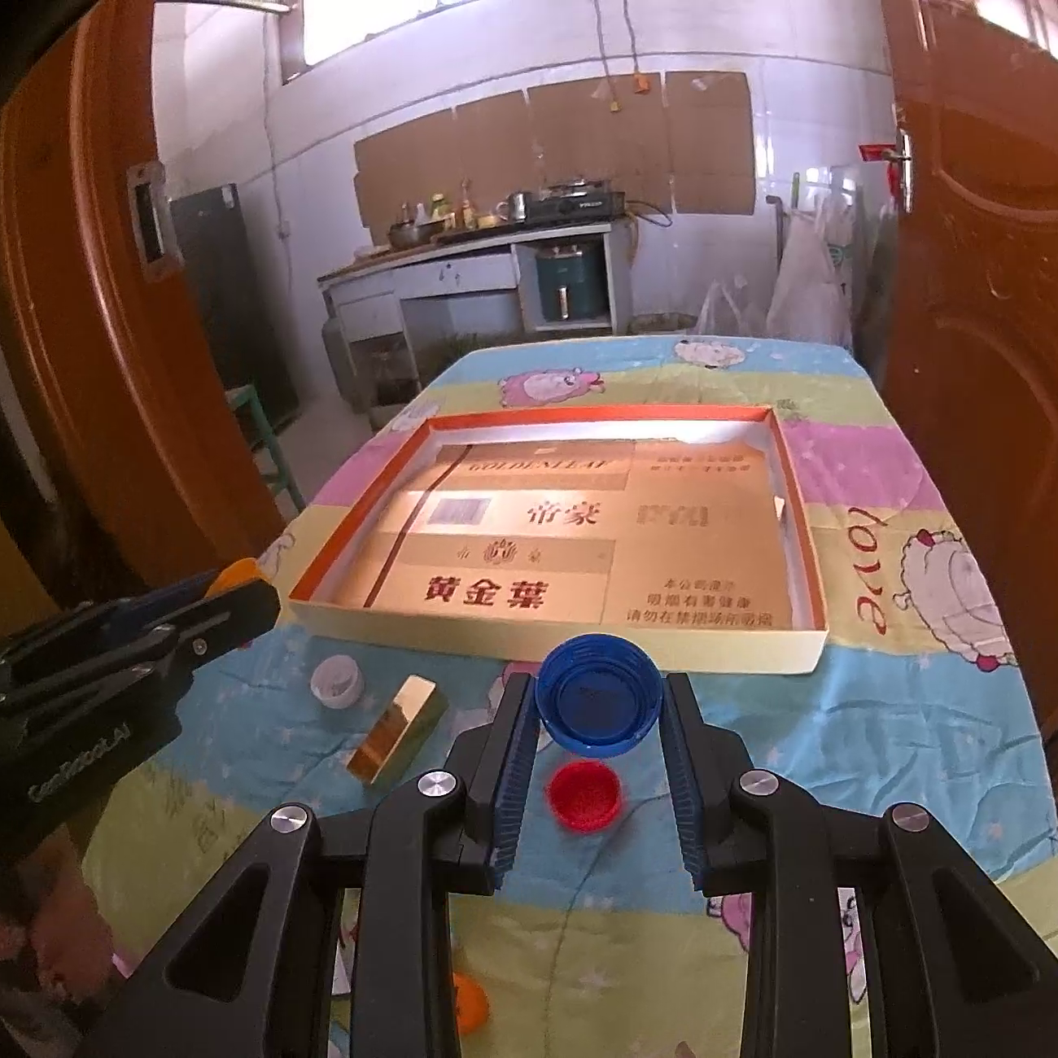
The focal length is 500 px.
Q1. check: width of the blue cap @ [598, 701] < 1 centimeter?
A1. no

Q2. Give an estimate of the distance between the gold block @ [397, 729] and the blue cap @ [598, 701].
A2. 13.8 centimeters

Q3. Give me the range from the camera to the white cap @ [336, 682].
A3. 24.0 centimeters

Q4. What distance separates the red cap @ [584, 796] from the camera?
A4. 19.2 centimeters

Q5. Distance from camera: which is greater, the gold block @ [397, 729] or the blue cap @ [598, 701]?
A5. the gold block

